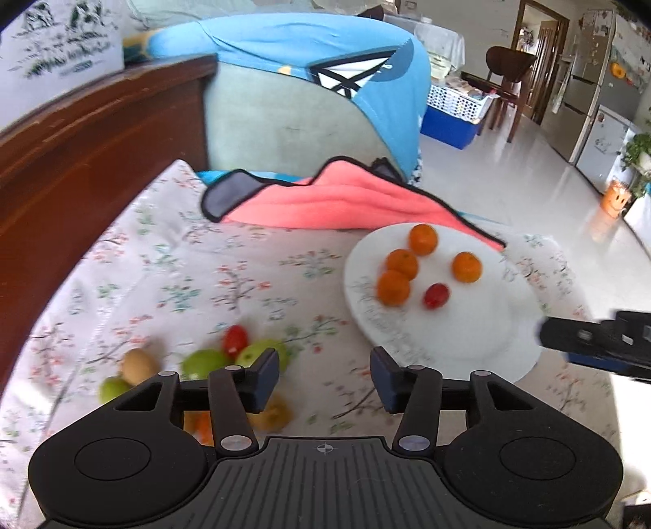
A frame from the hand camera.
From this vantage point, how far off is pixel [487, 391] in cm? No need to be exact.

About 8cm from the camera.

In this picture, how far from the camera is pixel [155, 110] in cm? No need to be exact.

27cm or so.

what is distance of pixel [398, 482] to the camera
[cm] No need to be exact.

The camera is 5cm from pixel [398, 482].

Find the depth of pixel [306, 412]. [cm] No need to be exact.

Maybe 19cm.

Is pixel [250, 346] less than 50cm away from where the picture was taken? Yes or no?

Yes.

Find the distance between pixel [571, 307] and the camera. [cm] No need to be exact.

I'd say 29cm.

